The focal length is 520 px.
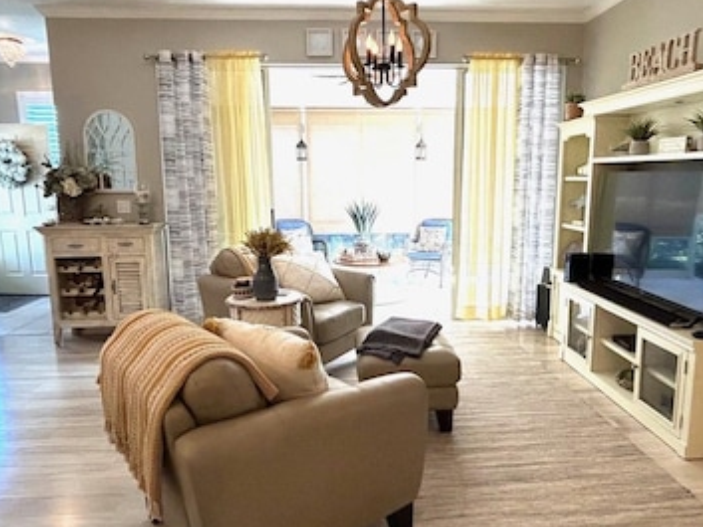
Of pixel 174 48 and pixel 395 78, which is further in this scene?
pixel 174 48

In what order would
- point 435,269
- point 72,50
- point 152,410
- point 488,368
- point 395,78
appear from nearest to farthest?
1. point 152,410
2. point 395,78
3. point 488,368
4. point 72,50
5. point 435,269

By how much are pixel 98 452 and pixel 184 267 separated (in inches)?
83.6

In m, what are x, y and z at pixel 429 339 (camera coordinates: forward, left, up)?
(2.85, -0.44, -0.41)

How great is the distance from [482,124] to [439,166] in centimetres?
356

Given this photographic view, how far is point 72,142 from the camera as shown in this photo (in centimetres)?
457

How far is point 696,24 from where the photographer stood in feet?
10.1

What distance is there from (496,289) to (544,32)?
7.61 feet

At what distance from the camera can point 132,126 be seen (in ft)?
14.9

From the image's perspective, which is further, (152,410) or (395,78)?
(395,78)

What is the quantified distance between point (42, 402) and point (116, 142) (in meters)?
2.25

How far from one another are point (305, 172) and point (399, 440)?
663 centimetres

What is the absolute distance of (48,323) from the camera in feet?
17.1

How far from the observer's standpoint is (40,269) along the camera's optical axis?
20.8 ft

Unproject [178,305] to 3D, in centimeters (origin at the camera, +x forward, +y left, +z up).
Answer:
(477, 153, -37)

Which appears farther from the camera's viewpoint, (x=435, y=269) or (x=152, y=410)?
(x=435, y=269)

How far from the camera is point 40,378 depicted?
3794mm

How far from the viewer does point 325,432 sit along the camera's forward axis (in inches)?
66.0

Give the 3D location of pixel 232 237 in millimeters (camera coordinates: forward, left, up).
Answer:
(4672, 1036, 232)

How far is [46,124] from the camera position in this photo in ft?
19.8

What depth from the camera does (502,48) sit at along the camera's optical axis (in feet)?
14.7

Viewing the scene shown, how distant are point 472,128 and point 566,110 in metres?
0.82

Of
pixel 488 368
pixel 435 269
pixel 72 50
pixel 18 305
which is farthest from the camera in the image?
pixel 435 269
